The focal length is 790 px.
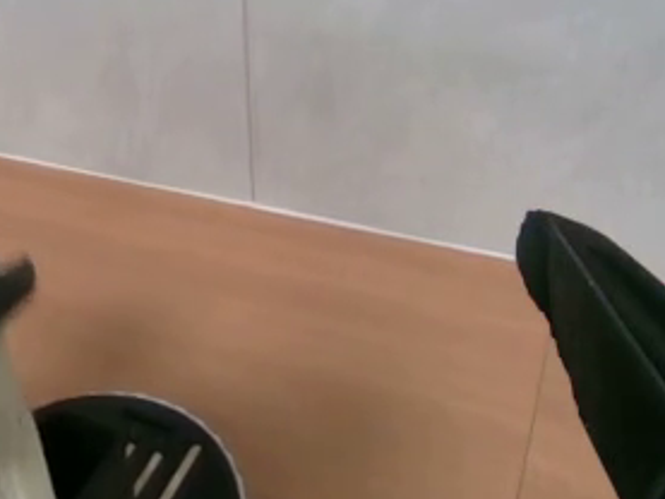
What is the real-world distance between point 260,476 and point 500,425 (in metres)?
0.200

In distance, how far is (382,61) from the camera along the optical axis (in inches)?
27.24

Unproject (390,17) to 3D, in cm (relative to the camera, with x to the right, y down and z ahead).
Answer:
(4.4, -19.0, 66.9)

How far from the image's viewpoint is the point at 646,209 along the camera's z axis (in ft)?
2.336

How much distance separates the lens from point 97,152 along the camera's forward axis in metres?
0.843

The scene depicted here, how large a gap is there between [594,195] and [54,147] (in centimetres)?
55.1

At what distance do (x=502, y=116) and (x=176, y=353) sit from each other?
1.150 feet

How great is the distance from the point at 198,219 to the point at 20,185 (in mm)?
227

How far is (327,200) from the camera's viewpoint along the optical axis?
0.794 m

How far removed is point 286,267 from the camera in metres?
0.779

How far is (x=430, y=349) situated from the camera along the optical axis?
0.728 metres

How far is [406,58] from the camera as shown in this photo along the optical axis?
68.6 cm

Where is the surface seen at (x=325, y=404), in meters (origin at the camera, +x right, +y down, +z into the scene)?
(-0.008, 0.132, 0.684)

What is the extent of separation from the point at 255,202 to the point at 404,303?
18.8cm

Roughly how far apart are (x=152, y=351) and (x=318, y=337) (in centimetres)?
15.3

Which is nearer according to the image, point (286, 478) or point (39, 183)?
point (286, 478)

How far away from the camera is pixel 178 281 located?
30.49 inches

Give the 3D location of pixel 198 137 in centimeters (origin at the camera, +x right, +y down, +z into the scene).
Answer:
(-13.7, -11.3, 79.1)

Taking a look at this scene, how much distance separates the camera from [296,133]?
0.756 meters
